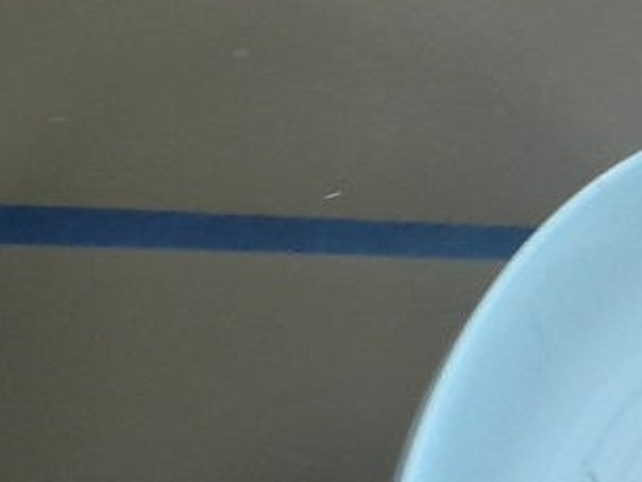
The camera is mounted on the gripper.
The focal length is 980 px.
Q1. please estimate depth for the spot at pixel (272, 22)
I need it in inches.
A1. 10.7 in

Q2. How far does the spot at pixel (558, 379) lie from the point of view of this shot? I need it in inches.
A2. 7.4 in

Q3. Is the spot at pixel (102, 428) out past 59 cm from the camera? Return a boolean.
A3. false

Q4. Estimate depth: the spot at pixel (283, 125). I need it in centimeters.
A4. 26.8 cm

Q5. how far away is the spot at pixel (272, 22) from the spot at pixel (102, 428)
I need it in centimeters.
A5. 11.8 cm

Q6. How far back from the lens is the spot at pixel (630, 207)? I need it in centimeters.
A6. 19.0 cm

